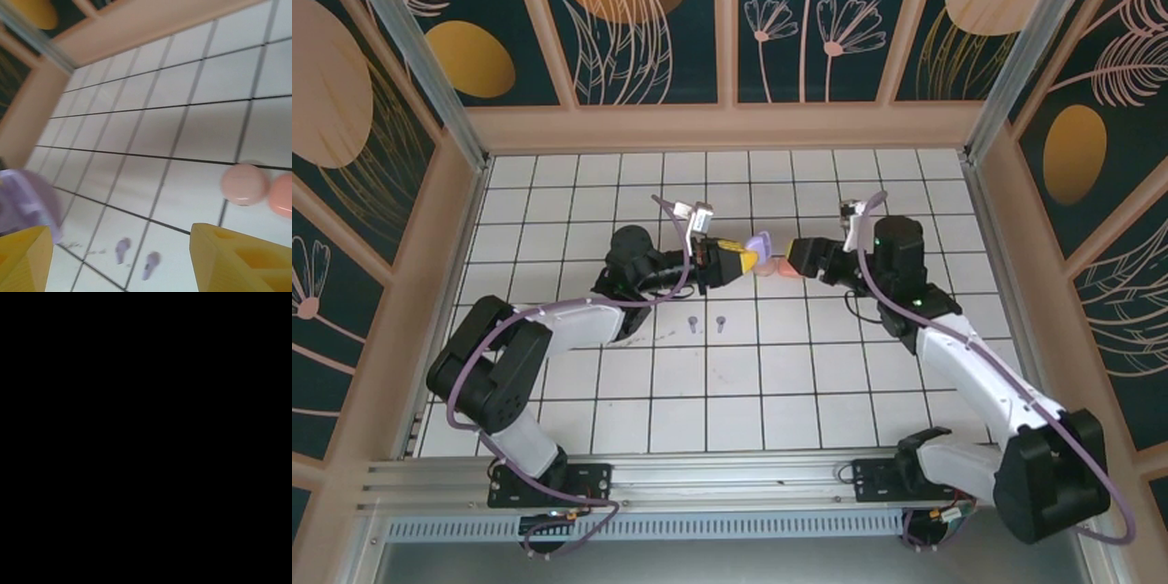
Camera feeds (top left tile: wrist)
Input: Can you tell me the distance from the gripper's fingers to the salmon-pink case at (291,196)? Measure in cm. Format: JSON
Output: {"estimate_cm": 22.0}
